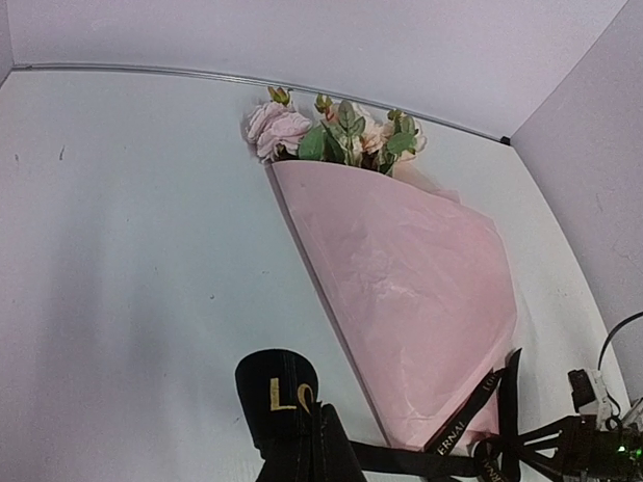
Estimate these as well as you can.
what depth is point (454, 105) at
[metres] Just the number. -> 0.736
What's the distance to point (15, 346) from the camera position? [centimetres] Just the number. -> 22.2
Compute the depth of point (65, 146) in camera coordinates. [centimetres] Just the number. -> 34.6
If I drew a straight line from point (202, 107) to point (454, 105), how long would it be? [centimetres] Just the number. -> 56.0
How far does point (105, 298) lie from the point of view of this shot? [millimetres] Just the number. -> 284
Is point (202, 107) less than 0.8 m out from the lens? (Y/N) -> Y
